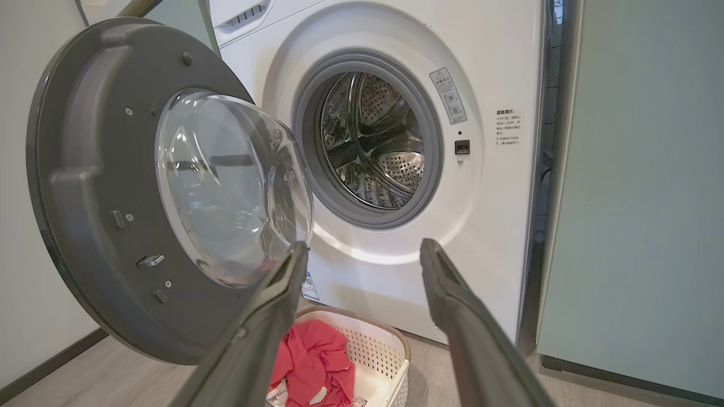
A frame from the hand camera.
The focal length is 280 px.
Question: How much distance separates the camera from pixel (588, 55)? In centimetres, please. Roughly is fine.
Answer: It's 30 centimetres away.

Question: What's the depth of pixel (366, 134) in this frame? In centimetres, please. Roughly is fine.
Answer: That's 80 centimetres.

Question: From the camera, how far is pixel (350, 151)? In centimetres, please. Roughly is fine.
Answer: About 81 centimetres from the camera.

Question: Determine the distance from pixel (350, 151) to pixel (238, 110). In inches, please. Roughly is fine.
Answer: approx 17 inches

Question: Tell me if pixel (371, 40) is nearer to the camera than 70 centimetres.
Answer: Yes

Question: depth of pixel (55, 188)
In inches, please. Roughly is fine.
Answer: Somewhere near 8 inches.

